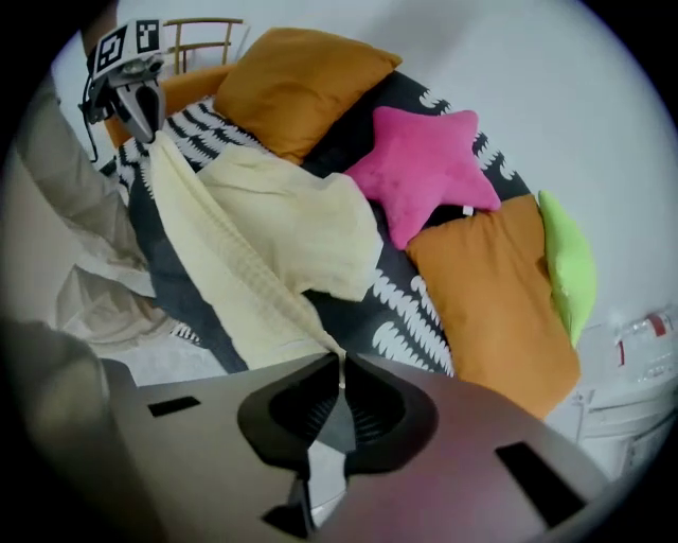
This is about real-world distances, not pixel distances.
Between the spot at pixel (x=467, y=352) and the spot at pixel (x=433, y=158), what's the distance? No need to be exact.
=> About 37 centimetres.
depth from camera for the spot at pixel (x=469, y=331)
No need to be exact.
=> About 24 centimetres.
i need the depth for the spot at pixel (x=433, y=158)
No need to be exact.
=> About 24 centimetres.
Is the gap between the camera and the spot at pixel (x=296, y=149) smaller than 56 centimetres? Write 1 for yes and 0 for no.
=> 1
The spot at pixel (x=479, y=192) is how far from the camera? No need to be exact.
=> About 24 centimetres.
